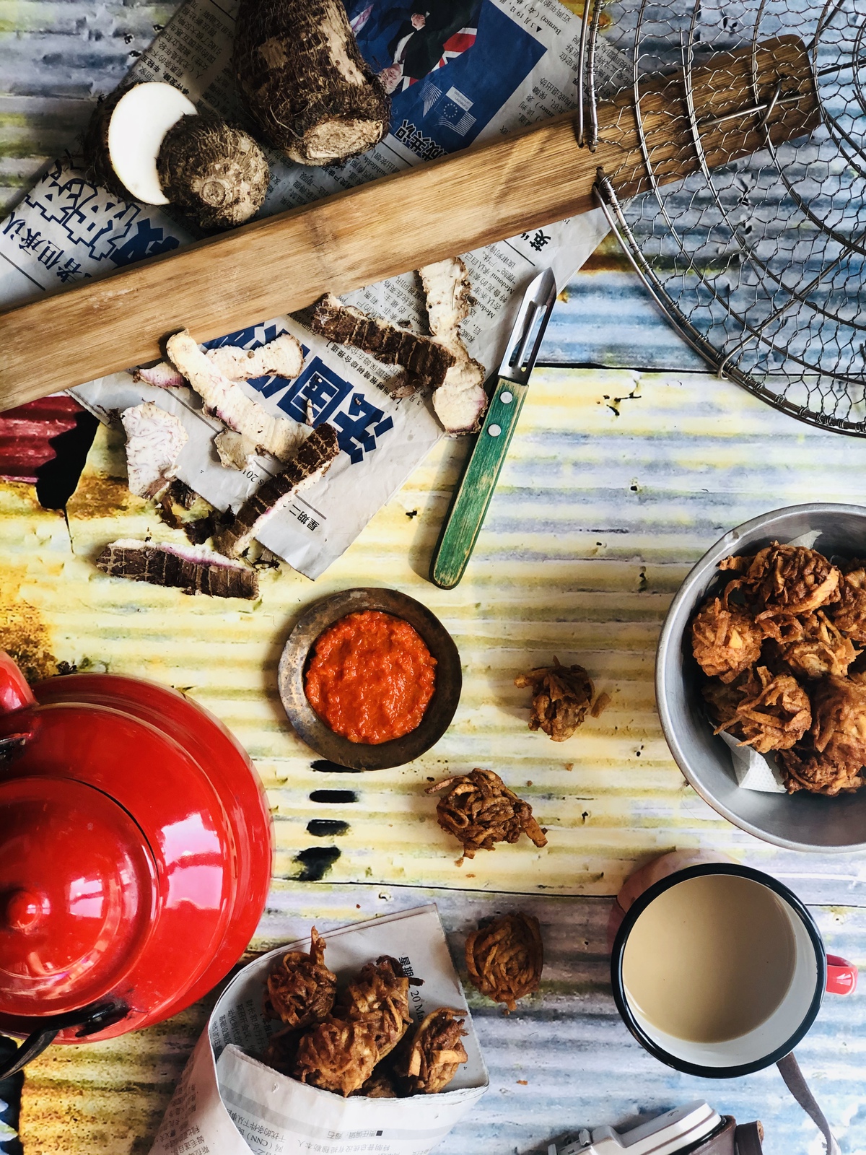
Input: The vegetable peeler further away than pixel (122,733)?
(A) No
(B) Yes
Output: (B)
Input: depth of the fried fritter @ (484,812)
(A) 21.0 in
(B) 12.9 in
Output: (A)
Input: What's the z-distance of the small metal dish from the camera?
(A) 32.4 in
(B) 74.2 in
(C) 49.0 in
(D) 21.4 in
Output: (D)
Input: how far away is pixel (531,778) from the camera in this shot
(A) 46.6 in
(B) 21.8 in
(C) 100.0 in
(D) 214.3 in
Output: (B)
